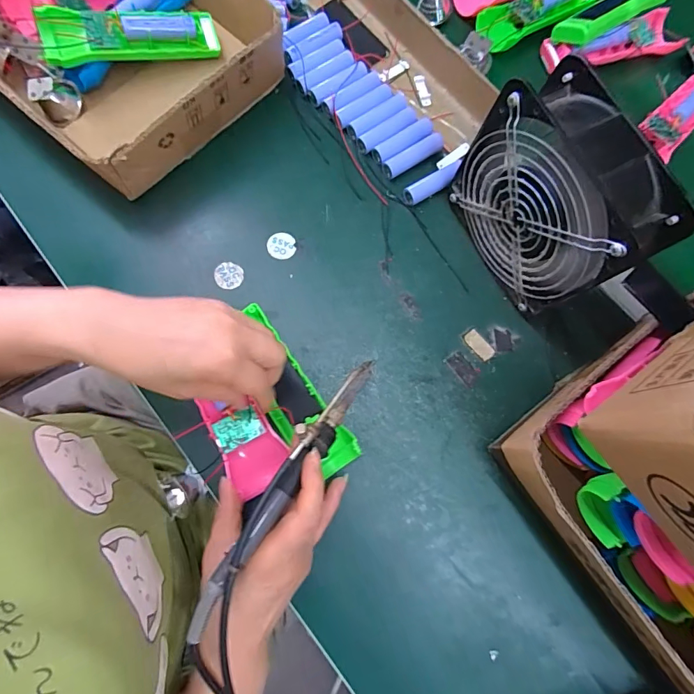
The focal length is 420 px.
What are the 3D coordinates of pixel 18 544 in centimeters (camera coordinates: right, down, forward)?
(-14.3, 8.6, 18.2)

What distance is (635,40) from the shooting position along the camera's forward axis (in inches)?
17.76

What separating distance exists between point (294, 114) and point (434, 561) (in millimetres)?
446

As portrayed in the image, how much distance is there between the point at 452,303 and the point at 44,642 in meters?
0.354

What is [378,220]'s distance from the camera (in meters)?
0.410

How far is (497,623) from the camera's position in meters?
0.342

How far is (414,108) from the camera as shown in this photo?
0.429 m

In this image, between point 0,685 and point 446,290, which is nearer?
point 0,685

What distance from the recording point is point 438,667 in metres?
0.329

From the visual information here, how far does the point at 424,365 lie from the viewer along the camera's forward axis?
38.2 centimetres

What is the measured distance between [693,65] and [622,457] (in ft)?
1.735

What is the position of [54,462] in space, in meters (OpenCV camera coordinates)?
(-0.152, 0.059, 0.216)

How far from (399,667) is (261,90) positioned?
1.738 ft

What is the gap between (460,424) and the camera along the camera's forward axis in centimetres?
37.1

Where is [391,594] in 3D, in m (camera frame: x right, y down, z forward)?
(0.035, 0.195, 0.339)

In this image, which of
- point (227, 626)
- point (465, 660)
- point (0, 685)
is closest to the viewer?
point (0, 685)

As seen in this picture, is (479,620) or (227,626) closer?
(227,626)

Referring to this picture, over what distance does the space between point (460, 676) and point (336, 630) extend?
0.331ft

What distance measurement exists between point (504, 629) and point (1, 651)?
0.331 metres

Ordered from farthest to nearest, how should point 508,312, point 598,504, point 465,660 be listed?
point 508,312
point 465,660
point 598,504

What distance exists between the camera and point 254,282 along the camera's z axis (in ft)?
1.278

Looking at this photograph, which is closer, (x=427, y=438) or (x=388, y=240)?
(x=427, y=438)

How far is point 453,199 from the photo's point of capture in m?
0.400
